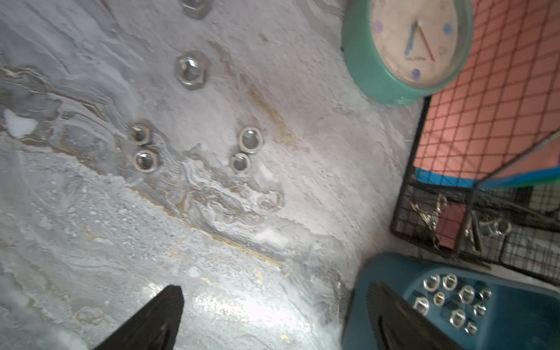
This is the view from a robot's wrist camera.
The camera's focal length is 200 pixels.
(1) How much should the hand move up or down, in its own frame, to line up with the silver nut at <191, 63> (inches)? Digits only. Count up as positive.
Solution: 3.7
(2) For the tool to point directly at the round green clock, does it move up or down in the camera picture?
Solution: up
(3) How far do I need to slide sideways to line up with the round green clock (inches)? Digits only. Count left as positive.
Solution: -5.0
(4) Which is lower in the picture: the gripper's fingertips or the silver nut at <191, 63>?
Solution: The gripper's fingertips.
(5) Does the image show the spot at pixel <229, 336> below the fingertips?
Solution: Yes.
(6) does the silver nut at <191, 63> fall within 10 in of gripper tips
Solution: Yes.
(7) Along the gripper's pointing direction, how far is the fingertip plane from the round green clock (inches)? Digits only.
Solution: 6.3
